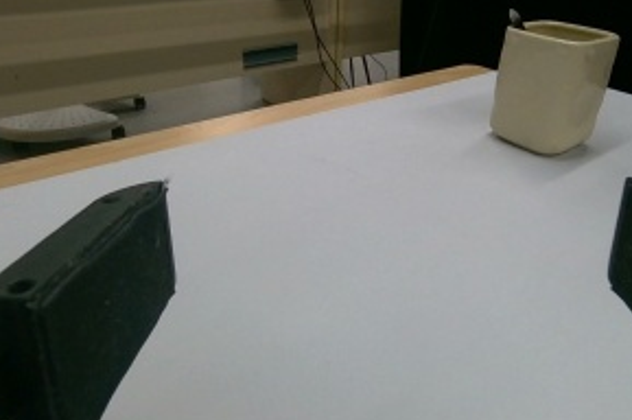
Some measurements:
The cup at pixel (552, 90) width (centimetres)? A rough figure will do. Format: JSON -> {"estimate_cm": 10}
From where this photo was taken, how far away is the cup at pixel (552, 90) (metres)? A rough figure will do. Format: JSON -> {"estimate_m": 0.41}
